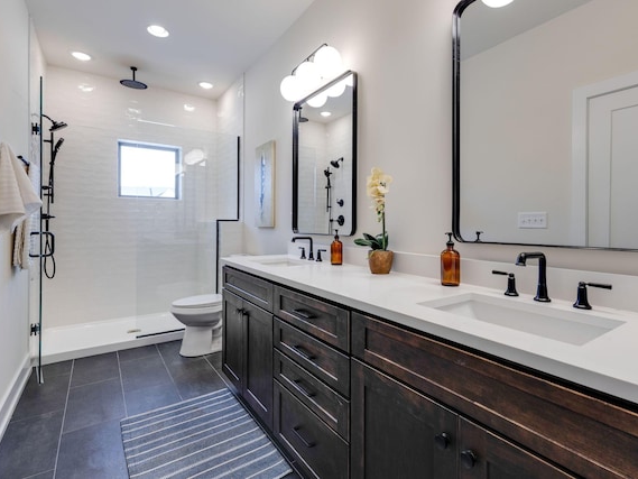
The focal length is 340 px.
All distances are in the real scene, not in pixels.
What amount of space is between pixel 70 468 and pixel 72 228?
8.59 feet

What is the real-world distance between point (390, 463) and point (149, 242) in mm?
3244

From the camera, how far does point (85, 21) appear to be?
105 inches

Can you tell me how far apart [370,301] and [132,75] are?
146 inches

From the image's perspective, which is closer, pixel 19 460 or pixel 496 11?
pixel 496 11

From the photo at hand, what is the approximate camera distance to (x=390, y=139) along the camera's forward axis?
180cm

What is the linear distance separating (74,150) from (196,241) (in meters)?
1.46

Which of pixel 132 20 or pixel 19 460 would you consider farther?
pixel 132 20

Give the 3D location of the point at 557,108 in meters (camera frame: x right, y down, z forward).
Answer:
(0.81, -0.44, 1.14)

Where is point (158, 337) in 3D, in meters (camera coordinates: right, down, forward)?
(-1.48, 0.90, 3.20)

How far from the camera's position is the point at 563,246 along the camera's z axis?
1131 millimetres

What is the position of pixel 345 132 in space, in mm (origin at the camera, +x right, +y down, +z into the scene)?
(168, -658, 2116)

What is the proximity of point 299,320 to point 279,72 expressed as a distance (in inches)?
88.7

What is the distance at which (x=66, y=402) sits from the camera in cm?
212

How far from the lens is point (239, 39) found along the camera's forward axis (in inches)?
113

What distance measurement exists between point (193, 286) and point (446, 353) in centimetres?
327

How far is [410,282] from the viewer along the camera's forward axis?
1475mm

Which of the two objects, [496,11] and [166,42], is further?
[166,42]

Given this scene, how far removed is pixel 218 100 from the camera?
420 cm

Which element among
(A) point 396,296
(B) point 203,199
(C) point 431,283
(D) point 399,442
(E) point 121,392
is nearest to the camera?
(D) point 399,442

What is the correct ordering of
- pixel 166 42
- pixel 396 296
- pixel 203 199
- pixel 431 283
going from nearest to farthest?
pixel 396 296 → pixel 431 283 → pixel 166 42 → pixel 203 199

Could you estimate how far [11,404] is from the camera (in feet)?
6.56

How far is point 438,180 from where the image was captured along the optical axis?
1.55 m
